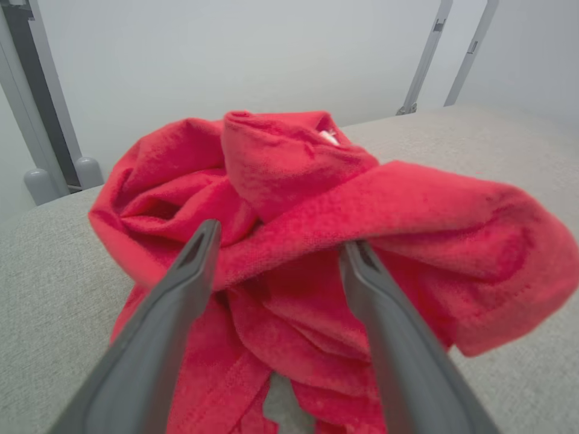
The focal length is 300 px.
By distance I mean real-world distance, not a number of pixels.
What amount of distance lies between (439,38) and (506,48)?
0.210 metres

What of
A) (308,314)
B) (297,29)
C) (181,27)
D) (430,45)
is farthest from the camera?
(430,45)

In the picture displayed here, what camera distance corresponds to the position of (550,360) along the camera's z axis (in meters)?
0.189

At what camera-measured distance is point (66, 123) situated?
18.44 inches

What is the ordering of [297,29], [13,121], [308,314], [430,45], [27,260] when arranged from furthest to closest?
1. [430,45]
2. [297,29]
3. [13,121]
4. [27,260]
5. [308,314]

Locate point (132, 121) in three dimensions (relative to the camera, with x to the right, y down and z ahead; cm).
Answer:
(-29.4, -17.9, 53.7)

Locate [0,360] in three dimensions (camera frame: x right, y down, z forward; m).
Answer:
(-0.187, 0.093, 0.175)

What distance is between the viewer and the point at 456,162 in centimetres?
39.5

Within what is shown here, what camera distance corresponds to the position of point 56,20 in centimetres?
39.1

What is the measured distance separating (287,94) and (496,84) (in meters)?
0.613

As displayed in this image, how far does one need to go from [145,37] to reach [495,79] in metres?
0.908

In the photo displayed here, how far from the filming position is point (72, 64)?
0.431 m

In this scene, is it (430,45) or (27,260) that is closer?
(27,260)

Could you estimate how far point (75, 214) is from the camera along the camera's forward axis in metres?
0.281

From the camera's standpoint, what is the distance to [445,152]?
0.420 meters

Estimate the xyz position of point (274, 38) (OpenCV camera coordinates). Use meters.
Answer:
(-0.033, -0.379, 0.614)

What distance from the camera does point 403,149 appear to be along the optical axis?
0.421m

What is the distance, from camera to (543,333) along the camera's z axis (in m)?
0.204

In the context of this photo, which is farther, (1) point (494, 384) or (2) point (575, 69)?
(2) point (575, 69)

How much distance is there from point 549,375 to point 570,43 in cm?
87.9

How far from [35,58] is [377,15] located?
0.751 meters

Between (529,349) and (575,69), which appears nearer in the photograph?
(529,349)

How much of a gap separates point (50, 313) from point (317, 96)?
747mm
